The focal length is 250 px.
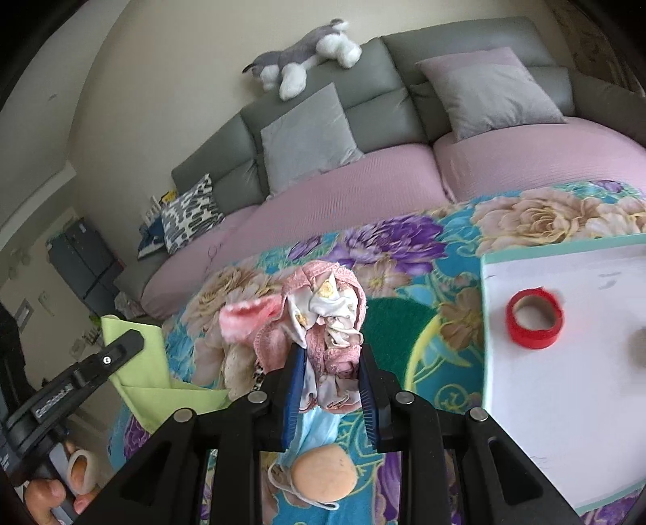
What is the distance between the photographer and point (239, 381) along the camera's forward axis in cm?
24.3

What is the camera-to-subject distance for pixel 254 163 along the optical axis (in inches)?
43.15

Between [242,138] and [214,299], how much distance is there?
3.360 ft

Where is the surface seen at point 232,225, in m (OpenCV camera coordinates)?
(-0.420, -0.265, 1.019)

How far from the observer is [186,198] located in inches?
45.69

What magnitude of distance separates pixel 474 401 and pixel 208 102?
1.809 meters

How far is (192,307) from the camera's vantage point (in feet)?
1.671

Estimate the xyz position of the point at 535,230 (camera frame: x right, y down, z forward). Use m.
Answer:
(0.256, -0.067, 0.221)

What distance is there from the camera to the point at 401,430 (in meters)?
0.067

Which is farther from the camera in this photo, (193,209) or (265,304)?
(193,209)

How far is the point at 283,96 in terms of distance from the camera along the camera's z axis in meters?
0.812

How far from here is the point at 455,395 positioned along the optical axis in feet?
0.539

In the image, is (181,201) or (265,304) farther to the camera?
(181,201)

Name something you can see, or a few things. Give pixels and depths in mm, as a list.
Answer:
- pale blue face mask (319,428): 179 mm
- round peach sponge (325,473): 144 mm

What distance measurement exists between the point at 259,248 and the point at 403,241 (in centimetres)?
37.7

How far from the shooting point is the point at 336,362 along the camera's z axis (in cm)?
10.8

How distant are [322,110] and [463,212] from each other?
739 mm

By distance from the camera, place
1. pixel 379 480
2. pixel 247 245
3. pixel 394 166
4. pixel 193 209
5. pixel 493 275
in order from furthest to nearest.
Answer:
1. pixel 193 209
2. pixel 247 245
3. pixel 394 166
4. pixel 493 275
5. pixel 379 480
